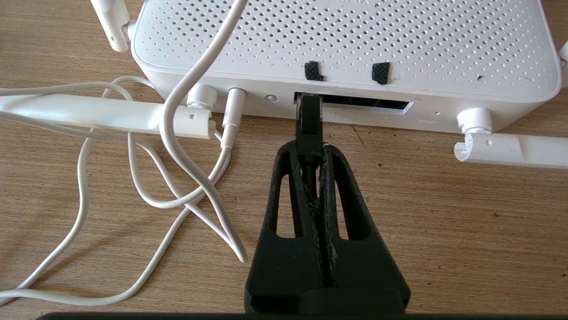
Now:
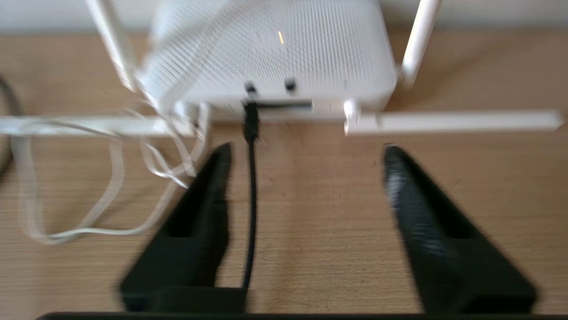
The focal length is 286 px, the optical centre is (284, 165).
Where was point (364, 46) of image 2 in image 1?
[503, 18]
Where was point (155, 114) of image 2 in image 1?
[154, 98]
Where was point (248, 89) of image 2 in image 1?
[311, 74]
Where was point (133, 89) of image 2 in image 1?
[124, 55]
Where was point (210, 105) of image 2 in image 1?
[244, 93]
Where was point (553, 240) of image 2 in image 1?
out of view
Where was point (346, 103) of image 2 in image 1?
[467, 110]
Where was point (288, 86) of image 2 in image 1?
[378, 76]
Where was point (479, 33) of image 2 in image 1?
out of view
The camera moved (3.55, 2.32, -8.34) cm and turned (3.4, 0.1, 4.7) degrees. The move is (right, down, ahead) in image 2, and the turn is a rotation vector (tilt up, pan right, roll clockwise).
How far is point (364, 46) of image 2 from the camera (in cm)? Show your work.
Same point in image 1: (503, 18)
Lens distortion: small
Corrected for the turn = (503, 18) rotated by (-3.4, -0.1, -4.7) degrees = (484, 22)
Disparity in x = 484 - 364 = 120 px
Pixels from centre = 484 - 284 = 200 px
Depth = (focal length * move right - pixels from centre * move ahead) / disparity = (286 * 3.55 - 200 * (-8.34)) / 120 = (1015.3 - (-1668)) / 120 = 2683.3 / 120 = 22.4 cm
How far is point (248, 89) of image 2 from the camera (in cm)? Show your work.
Same point in image 1: (311, 74)
Lens distortion: small
Corrected for the turn = (311, 74) rotated by (-3.4, -0.1, -4.7) degrees = (303, 91)
Disparity in x = 303 - 248 = 55 px
Pixels from centre = 303 - 284 = 19 px
Depth = (focal length * move right - pixels from centre * move ahead) / disparity = (286 * 3.55 - 19 * (-8.34)) / 55 = (1015.3 - (-158.46)) / 55 = 1173.76 / 55 = 21.3 cm
